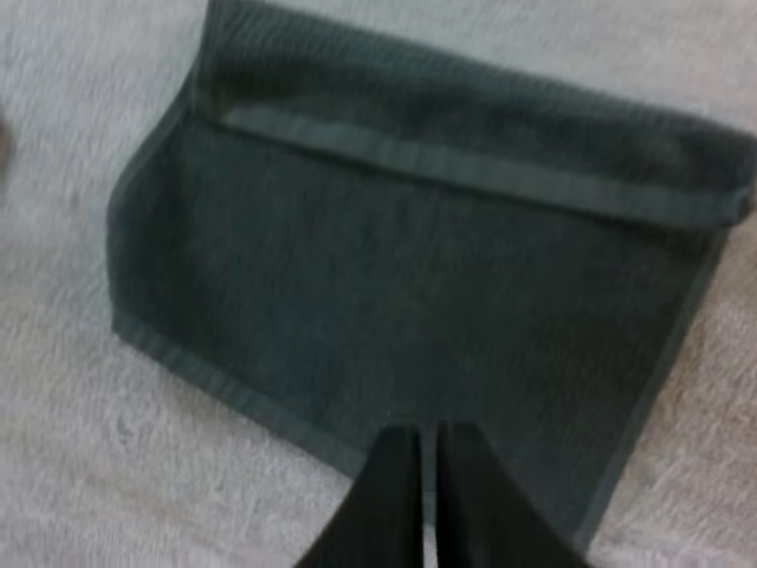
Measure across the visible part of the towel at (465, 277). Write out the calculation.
True size ~ 29.5 cm
Edges: (128, 168), (678, 346)
Apparent size = sqrt((678 - 128)**2 + (346 - 168)**2) = 578 px
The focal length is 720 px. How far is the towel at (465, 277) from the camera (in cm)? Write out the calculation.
Depth = focal length * true size / apparent size = 720 * 29.5 / 578 = 36.7 cm
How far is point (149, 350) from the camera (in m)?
0.38
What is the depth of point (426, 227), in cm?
35.6
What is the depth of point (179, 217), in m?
0.39
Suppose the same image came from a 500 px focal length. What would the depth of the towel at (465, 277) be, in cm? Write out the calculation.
Depth = focal length * true size / apparent size = 500 * 29.5 / 578 = 25.5 cm
